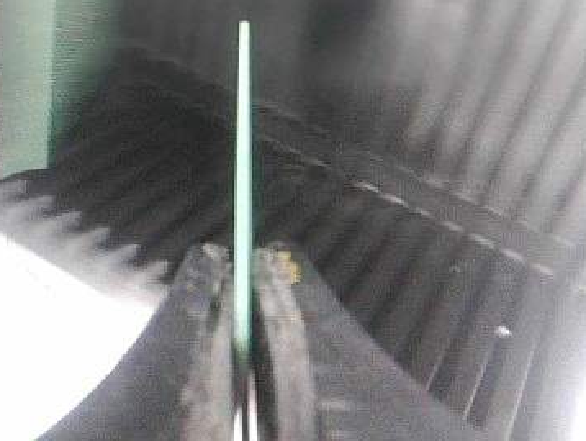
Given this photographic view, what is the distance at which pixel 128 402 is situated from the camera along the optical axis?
7.7 centimetres

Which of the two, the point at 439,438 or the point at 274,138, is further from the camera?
the point at 274,138

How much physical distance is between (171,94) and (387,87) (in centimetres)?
7.4

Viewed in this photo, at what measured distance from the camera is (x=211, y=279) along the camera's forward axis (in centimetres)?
11.1

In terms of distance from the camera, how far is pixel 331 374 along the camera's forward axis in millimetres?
84

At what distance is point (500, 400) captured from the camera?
0.20 metres

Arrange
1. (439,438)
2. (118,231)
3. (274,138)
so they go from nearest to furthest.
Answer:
(439,438) → (118,231) → (274,138)

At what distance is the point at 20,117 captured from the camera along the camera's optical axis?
204 mm

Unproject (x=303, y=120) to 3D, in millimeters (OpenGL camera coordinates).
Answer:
(3, 31, -250)

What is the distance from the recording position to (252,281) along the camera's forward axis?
0.375ft

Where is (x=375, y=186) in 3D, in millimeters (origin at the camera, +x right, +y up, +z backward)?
(25, 11, -247)

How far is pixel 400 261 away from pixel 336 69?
59 millimetres

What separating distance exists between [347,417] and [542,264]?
0.17m

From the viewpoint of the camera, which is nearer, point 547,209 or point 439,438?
point 439,438

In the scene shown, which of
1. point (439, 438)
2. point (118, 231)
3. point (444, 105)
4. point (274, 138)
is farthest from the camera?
point (274, 138)

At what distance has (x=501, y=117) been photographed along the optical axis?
8.69 inches

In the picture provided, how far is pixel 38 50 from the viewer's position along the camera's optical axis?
190 millimetres

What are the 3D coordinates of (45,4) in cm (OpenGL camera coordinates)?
(-5.8, 5.0, -18.1)

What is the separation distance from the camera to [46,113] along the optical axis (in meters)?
0.20

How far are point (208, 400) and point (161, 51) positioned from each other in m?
0.20

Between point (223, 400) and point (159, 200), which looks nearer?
point (223, 400)

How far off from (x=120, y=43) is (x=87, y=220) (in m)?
0.08
